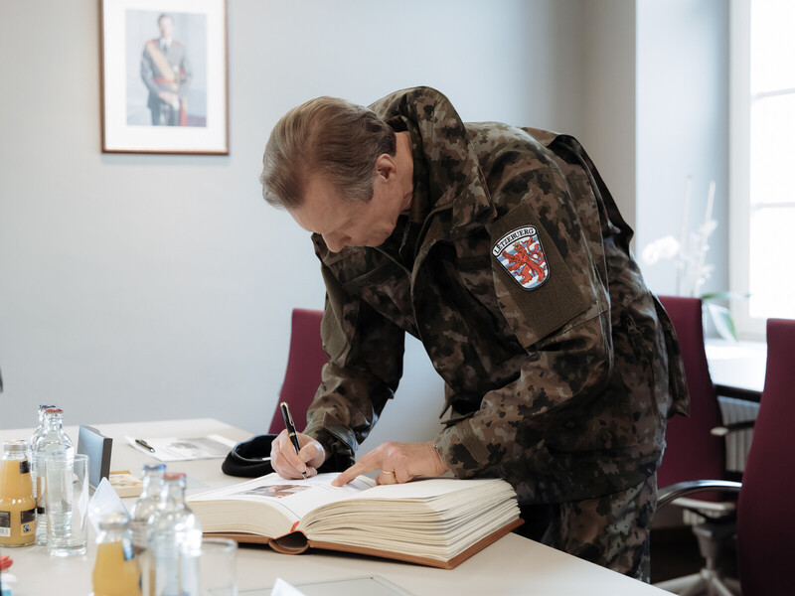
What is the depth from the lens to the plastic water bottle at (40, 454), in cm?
118.1
